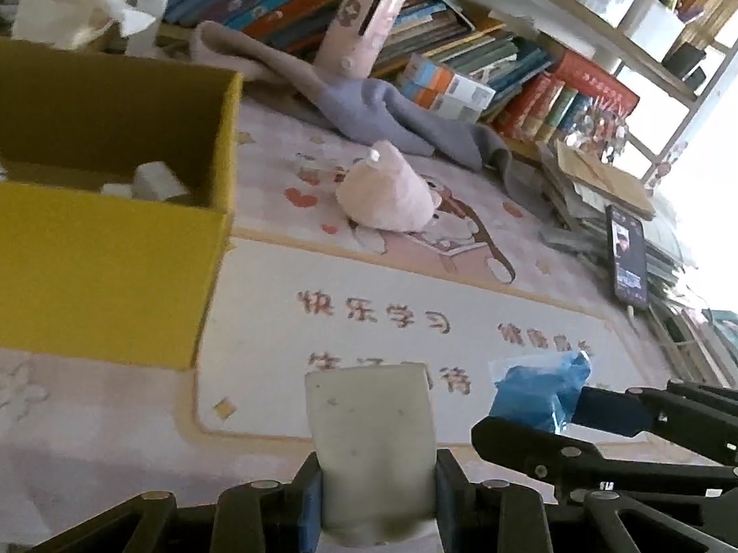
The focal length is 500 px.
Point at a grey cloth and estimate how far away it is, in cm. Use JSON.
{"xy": [383, 111], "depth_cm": 62.7}
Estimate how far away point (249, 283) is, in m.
0.369
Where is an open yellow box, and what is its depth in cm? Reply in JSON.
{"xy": [27, 275], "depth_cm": 20.6}
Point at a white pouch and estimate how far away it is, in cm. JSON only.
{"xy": [371, 449], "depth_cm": 12.4}
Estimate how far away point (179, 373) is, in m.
0.289
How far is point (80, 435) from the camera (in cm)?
23.3
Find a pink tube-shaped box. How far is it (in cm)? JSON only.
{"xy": [358, 31], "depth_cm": 60.4}
